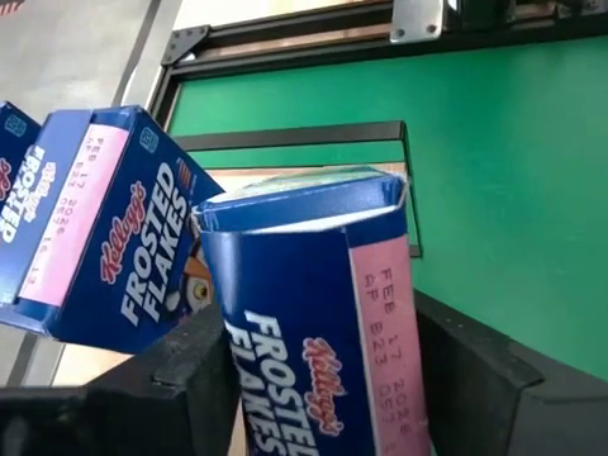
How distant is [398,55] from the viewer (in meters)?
0.44

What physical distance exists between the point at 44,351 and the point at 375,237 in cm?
175.6

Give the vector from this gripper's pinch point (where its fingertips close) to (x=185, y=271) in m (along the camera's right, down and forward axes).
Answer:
(-0.048, -0.004, 0.037)

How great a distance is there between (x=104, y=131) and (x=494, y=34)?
405 millimetres

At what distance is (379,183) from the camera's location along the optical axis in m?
0.07

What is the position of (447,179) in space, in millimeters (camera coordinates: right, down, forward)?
(128, -44, 374)

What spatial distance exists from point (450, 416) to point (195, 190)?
0.11 metres

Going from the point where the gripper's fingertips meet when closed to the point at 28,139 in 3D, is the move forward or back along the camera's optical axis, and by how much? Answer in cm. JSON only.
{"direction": "forward", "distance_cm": 5.4}

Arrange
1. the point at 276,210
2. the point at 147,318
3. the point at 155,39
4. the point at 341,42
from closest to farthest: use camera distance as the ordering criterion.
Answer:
the point at 276,210
the point at 147,318
the point at 341,42
the point at 155,39

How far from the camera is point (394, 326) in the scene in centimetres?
7.4

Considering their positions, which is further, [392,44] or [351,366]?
[392,44]

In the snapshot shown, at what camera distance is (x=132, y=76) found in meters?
1.96

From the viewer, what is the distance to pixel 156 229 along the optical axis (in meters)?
0.13

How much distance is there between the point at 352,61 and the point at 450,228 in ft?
0.73

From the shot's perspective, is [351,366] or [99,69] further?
[99,69]

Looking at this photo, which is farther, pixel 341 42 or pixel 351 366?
pixel 341 42

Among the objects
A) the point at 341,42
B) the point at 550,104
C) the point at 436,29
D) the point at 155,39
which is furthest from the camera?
the point at 155,39

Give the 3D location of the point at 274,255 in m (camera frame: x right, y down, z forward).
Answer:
(-0.005, 0.005, 0.069)

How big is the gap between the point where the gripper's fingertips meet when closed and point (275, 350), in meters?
0.04

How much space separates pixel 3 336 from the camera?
1.55 meters

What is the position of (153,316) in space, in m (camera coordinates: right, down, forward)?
(-0.050, 0.030, 0.135)

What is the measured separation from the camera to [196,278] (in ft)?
0.50

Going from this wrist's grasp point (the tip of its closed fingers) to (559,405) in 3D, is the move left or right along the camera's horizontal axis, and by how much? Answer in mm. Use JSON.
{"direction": "right", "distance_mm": 27}

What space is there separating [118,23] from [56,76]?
0.45 m

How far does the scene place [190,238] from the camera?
148 mm

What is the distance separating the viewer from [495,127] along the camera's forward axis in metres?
0.38

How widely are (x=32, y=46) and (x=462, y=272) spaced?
290.5 cm
